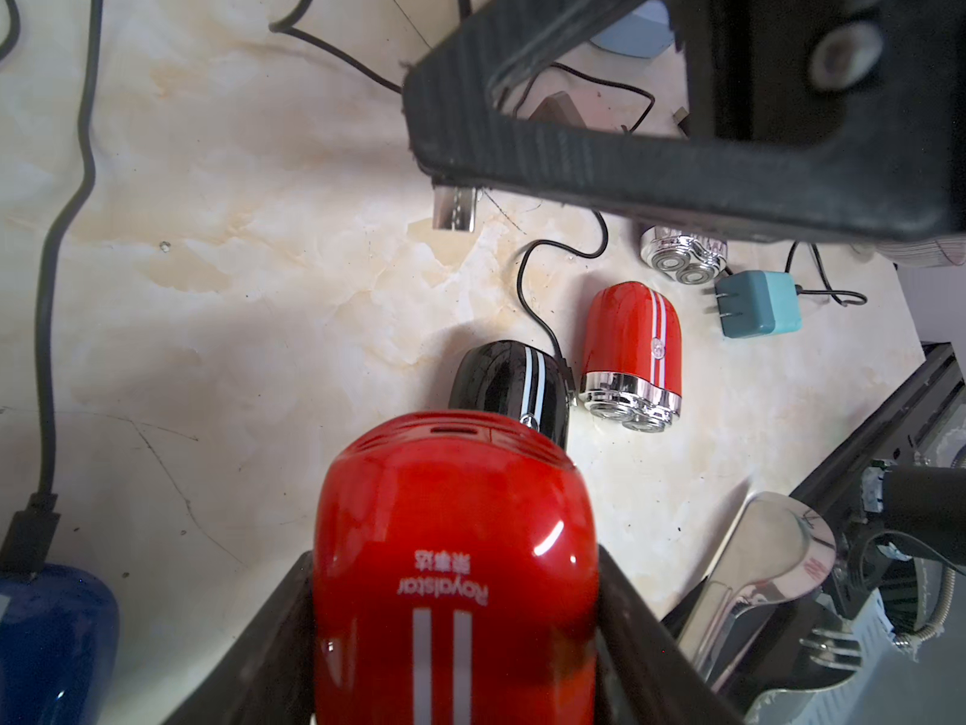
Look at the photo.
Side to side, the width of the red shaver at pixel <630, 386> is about 0.050 m.
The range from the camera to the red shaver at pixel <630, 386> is 0.195 m.
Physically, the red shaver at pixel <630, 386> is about 0.071 m in length.
